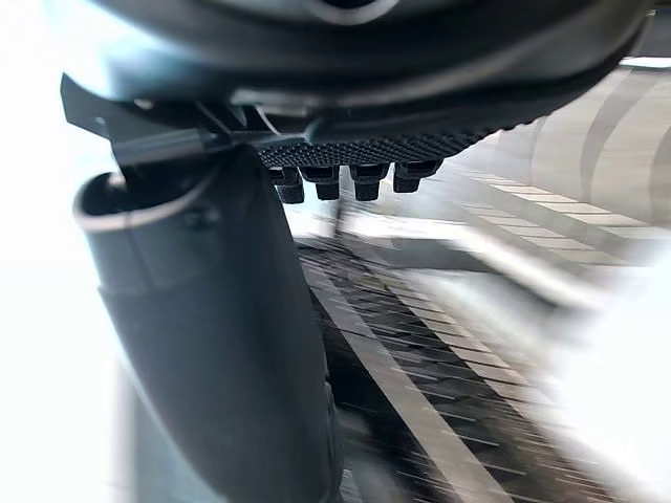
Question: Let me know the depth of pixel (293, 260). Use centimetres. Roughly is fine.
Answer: 7 centimetres

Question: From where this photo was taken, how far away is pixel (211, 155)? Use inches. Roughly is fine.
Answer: 2 inches

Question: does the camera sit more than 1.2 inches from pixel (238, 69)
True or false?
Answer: true

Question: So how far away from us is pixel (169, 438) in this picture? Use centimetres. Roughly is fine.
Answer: 6 centimetres

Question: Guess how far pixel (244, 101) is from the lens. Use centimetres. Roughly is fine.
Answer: 5 centimetres

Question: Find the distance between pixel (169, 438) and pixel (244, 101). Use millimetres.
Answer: 60 millimetres

